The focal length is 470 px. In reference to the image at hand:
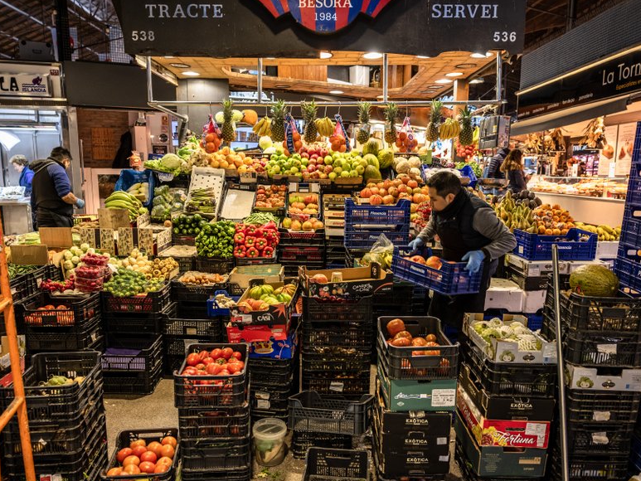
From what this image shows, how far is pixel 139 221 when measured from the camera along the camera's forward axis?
21.0 ft

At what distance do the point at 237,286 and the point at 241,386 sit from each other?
186 cm

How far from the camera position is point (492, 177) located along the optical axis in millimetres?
8768

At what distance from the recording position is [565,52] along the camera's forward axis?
35.2 ft

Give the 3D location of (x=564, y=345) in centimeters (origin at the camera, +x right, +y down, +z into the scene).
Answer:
(157, 68, 304)

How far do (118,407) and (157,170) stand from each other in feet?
13.5

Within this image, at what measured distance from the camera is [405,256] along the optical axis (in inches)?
169

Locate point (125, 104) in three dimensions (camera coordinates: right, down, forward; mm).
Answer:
(-4457, -3100, 10731)

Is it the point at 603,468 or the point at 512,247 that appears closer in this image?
the point at 603,468

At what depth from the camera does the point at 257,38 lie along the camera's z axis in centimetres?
497

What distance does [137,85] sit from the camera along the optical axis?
10.7 metres

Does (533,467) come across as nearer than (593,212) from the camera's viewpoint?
Yes

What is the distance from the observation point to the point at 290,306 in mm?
4089

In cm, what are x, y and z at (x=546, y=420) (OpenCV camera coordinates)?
(145, 115, 301)

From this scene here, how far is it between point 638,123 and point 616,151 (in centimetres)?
946

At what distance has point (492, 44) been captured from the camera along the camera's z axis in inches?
193

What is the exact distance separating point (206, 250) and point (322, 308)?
2491 mm

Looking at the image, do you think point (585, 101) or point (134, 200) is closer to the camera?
point (134, 200)

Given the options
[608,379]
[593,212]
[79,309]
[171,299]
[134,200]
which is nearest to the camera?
[608,379]

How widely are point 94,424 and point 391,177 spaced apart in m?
5.53

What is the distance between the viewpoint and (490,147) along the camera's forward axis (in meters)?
6.83

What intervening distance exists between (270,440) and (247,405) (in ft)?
1.53

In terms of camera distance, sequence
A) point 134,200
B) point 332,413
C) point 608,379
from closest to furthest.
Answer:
point 608,379 < point 332,413 < point 134,200
